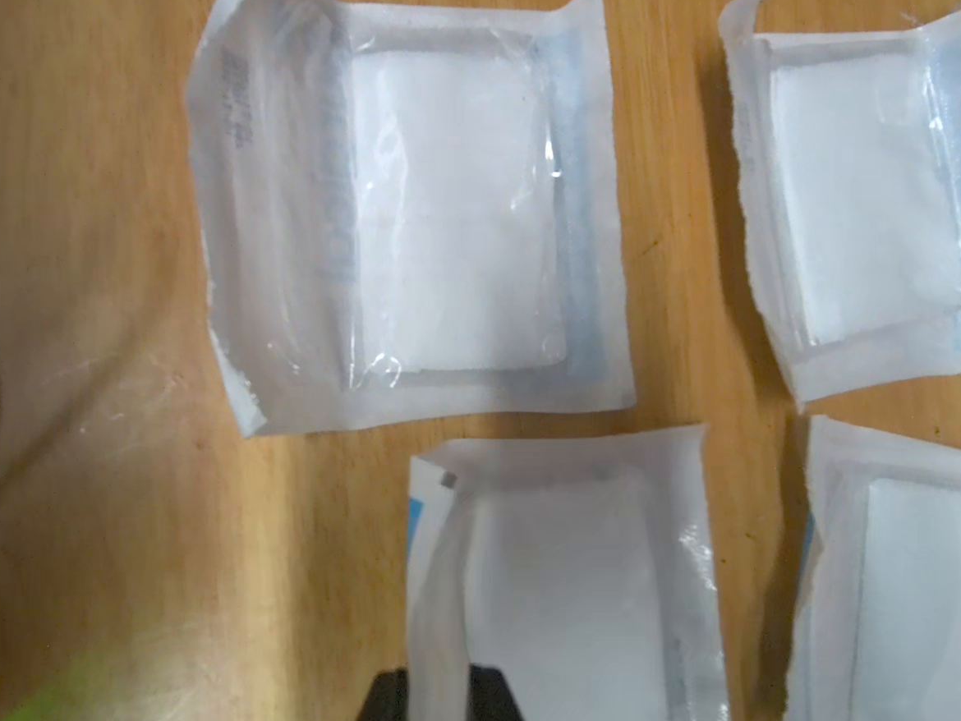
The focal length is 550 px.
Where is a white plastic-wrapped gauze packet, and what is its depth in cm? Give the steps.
Position in the image: (405, 148)
Edges: (195, 180), (612, 149)
Span in pixels = √((612 - 195)² + (180 - 149)²) = 418 px
True span ≈ 10.2 cm
Distance = focal length × true span / span in pixels = 550 × 10.2 / 418 = 13.4 cm
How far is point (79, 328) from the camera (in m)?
0.123
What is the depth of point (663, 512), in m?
0.139
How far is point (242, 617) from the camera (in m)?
0.126
